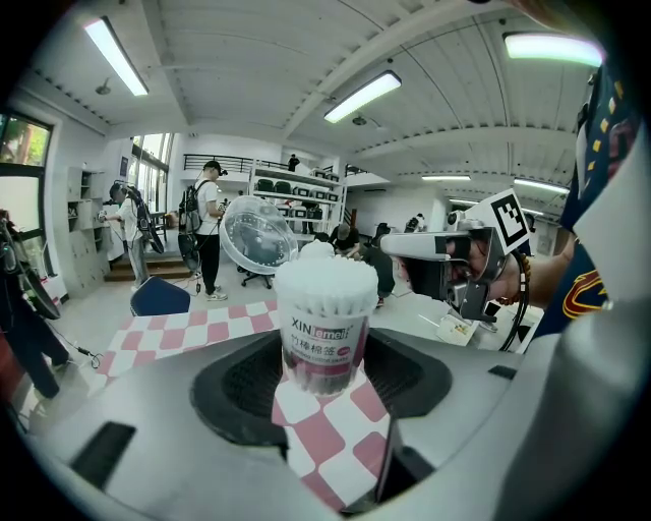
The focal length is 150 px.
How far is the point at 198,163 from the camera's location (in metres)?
5.513

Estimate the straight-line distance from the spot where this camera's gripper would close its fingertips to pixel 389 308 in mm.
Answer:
2318

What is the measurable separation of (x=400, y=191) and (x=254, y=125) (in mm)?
5609

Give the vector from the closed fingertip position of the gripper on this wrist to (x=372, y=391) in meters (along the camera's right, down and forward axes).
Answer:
(0.103, 0.250, 0.162)

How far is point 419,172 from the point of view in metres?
4.139

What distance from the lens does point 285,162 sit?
8.198 metres

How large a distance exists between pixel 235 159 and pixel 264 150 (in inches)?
63.19

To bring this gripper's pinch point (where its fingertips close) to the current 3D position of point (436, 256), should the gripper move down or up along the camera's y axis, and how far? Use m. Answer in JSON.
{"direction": "up", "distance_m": 0.054}

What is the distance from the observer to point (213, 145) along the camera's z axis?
5380 mm

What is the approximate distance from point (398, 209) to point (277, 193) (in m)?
5.133

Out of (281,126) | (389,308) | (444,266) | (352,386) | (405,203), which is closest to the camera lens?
(444,266)

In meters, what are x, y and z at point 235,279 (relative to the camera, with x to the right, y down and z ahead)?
(-1.471, 0.372, 2.343)

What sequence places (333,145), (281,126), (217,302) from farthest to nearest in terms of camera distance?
(333,145) → (281,126) → (217,302)

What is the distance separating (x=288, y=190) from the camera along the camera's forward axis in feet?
9.017

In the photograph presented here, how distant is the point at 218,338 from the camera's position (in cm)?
35.6

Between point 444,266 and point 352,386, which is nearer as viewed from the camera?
point 444,266

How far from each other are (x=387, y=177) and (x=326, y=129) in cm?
292.2

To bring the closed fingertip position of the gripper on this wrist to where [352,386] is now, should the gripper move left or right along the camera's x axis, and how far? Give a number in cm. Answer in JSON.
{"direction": "right", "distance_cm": 5.7}

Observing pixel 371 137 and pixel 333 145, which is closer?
pixel 371 137

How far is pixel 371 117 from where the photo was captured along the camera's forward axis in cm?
199.7

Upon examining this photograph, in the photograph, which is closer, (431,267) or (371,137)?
(431,267)

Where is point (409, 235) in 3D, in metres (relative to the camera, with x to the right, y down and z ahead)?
(0.086, -0.022, 0.143)

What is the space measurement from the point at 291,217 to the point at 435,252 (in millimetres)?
3060

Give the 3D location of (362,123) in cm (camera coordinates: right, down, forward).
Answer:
(55.0, -189.4, 173.5)

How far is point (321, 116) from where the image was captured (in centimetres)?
217.0

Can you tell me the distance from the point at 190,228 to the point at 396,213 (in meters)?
6.534

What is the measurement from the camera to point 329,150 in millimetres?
3349
